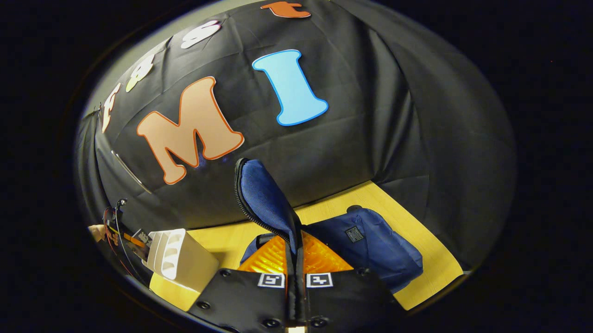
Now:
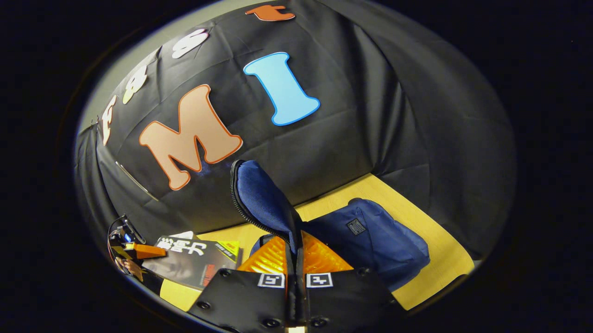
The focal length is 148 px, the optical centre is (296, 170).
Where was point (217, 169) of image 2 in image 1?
[215, 166]
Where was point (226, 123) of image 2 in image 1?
[228, 119]
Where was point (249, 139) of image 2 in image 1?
[251, 137]
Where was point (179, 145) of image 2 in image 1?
[178, 138]
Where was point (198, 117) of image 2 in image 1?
[200, 110]
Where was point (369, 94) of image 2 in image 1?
[378, 100]
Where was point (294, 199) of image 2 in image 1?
[293, 202]
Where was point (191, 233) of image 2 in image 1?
[183, 229]
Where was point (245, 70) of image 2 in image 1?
[254, 65]
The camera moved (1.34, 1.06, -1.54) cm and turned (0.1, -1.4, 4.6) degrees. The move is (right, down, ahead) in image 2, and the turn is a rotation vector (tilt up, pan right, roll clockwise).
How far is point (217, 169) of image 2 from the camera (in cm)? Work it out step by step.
In image 1: (215, 166)
Lens distortion: too large to triangulate
Depth by eye ≈ 46.0 cm
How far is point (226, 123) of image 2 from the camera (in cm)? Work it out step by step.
In image 1: (228, 119)
Lens distortion: too large to triangulate
Depth by eye ≈ 40.0 cm
